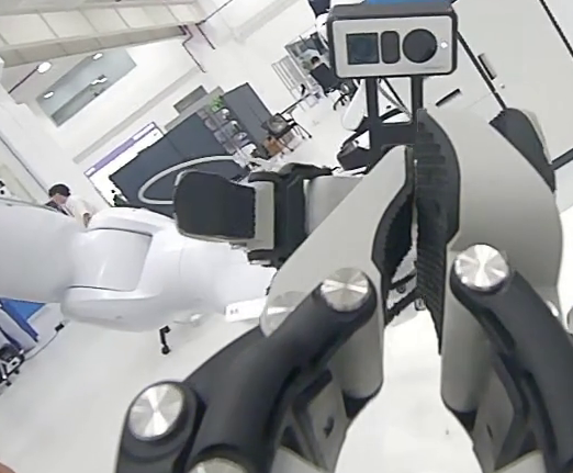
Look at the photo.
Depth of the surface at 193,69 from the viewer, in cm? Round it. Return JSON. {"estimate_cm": 655}
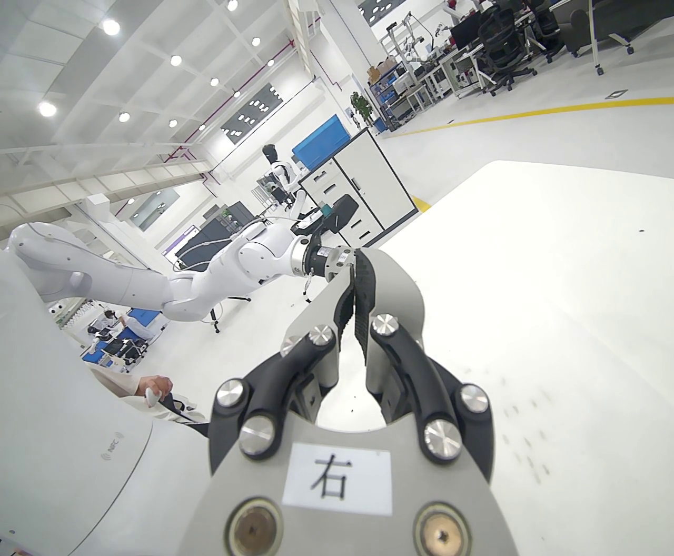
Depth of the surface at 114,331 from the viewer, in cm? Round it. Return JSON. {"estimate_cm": 472}
